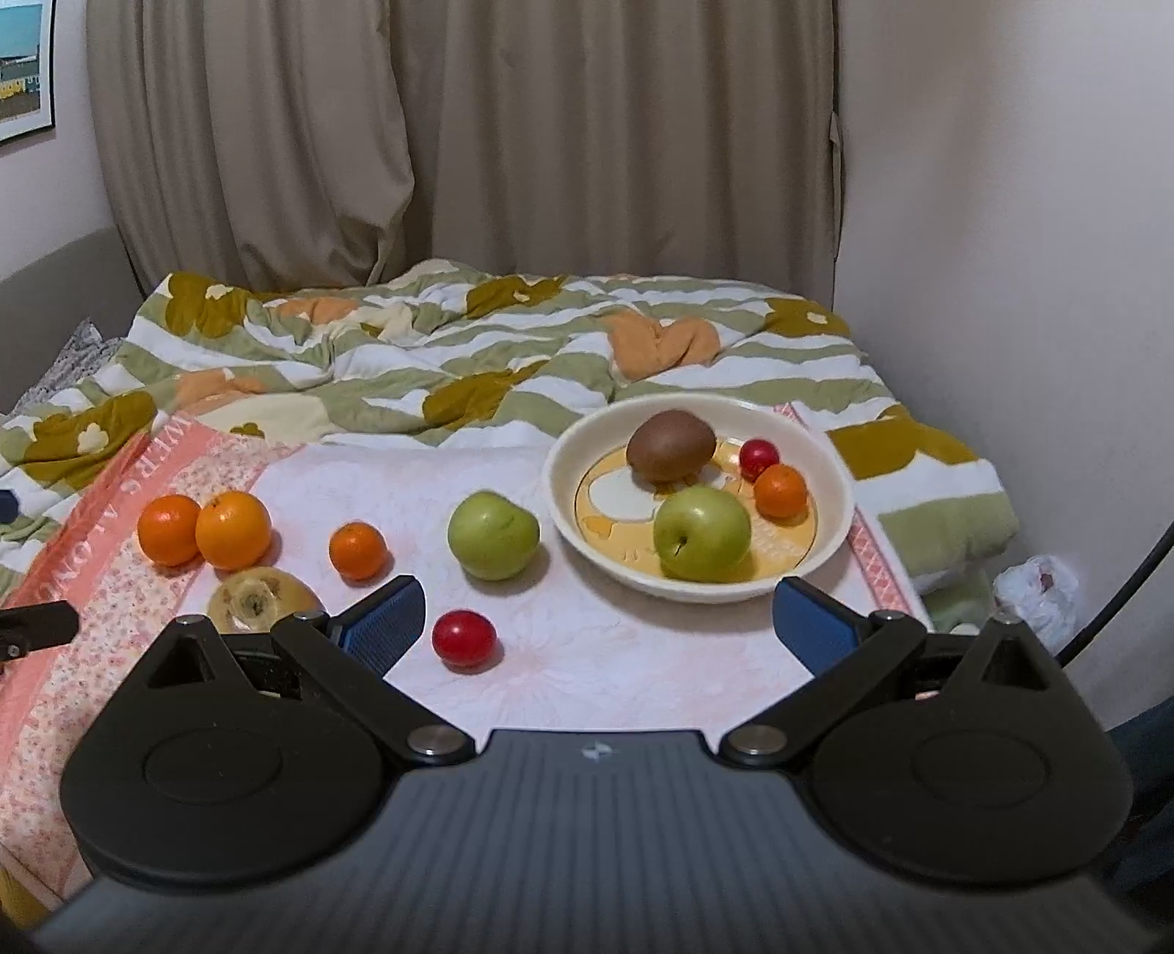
Prompt: Between the pear and the mandarin, what's closest to the camera?
Response: the pear

Prompt: Grasp planning: width of the green apple in inches? No need to be exact.
Response: 2 inches

Prompt: What's the 3D distance the red fruit at (464, 639) to the pear at (260, 599) in inches? No need to be exact.
Response: 4 inches

Prompt: Which object has the greater depth, the bowl or the red fruit?
Response: the bowl

